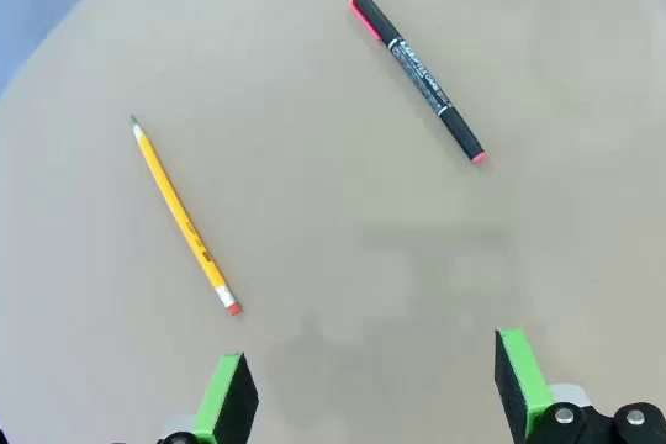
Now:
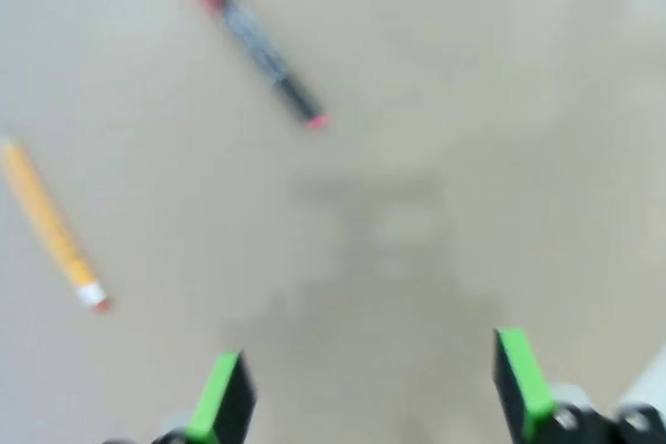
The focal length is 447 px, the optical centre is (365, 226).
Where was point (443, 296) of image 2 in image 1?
[575, 339]
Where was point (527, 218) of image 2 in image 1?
[657, 272]
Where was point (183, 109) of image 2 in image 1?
[342, 127]
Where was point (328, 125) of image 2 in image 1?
[489, 162]
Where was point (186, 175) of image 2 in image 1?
[340, 193]
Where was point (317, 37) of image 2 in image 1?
[480, 76]
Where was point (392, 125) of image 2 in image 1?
[546, 169]
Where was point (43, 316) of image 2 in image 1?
[158, 311]
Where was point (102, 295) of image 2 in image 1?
[231, 298]
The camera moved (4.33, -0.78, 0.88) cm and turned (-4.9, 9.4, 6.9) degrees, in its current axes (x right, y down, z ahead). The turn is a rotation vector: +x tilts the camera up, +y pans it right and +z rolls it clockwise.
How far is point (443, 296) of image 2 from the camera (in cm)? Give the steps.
Match in image 1: (575, 339)
Lens distortion: too large to triangulate
Depth: about 24.7 cm
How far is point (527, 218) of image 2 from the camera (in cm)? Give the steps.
Match in image 1: (657, 272)
Lens distortion: too large to triangulate
Depth: about 24.6 cm
